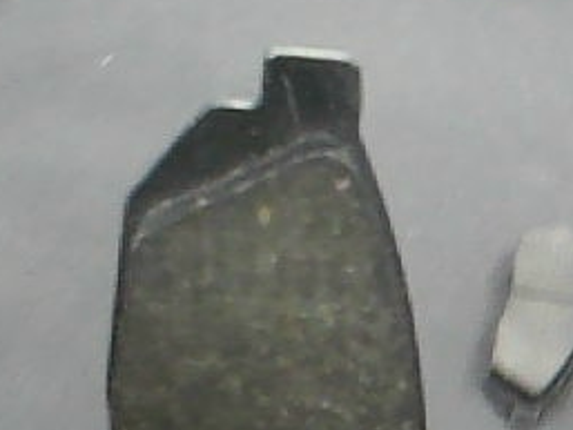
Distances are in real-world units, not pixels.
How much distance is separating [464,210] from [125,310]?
0.434 meters

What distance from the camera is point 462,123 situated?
0.594 m

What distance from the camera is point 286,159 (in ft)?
0.396

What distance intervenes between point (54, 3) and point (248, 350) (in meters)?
0.619

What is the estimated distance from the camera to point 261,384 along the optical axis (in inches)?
4.63

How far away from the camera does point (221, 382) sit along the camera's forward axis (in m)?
0.117

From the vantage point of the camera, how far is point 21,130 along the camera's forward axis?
0.598 meters

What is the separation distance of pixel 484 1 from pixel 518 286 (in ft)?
0.886

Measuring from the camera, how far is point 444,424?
1.439 feet

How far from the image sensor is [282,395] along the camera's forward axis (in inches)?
4.63

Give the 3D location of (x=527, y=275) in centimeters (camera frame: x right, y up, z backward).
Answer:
(10.5, -2.6, -48.3)

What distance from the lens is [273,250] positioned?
0.390 feet

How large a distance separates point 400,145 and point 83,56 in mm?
202

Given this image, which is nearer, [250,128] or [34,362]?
[250,128]

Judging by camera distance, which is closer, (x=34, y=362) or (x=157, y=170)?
(x=157, y=170)

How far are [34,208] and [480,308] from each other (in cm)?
22.4

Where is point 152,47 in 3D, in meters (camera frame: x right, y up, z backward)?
(-0.080, 0.100, -0.659)

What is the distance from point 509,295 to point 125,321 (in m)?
0.375

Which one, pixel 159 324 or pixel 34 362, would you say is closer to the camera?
pixel 159 324

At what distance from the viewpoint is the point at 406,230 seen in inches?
20.79

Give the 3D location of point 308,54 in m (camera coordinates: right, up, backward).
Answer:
(0.003, 0.019, -0.129)
